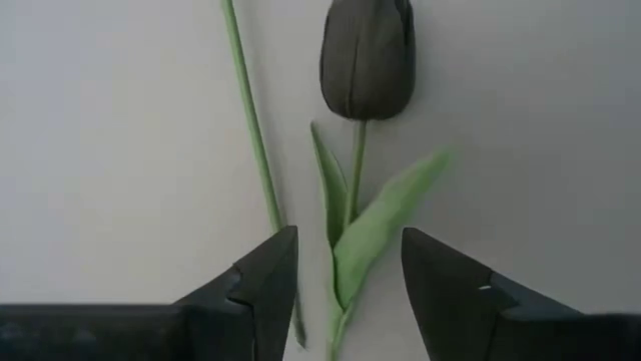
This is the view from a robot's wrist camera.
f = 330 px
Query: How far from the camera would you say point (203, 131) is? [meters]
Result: 0.171 m
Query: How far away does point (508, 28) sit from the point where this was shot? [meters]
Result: 0.117 m
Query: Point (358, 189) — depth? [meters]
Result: 0.148 m
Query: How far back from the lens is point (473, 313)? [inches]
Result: 2.6 in
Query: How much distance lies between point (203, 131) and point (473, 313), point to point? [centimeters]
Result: 15.1 cm
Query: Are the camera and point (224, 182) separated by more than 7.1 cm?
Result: Yes
